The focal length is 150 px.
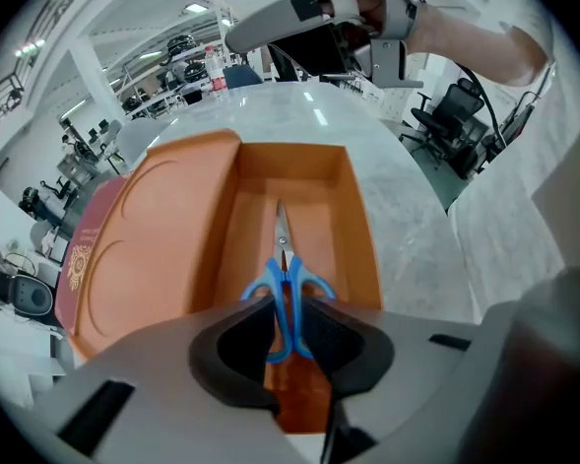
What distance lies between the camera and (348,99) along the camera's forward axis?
15.09 inches

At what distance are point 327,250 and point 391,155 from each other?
236mm

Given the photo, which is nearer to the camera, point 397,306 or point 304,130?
point 397,306

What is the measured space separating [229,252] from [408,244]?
20.8 centimetres

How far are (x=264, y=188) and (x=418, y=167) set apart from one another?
0.933 feet

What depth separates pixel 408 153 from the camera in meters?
0.236

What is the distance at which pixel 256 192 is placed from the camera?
18.4 cm

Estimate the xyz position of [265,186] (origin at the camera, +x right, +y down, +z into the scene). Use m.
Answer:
(-0.032, -0.060, 0.188)

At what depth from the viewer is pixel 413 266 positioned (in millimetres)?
142

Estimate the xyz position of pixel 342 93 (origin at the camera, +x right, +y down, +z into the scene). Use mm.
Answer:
(205, -530, 421)

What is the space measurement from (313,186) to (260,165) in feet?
0.243

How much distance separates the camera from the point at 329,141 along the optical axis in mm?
248

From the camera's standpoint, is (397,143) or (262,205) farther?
(397,143)

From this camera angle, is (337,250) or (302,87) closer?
(337,250)

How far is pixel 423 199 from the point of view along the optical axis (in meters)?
0.182

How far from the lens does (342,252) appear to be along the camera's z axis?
157 millimetres

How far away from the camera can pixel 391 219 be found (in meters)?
0.169

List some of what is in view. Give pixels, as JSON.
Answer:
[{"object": "orange container", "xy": [361, 239]}, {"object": "scissors", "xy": [284, 269]}]
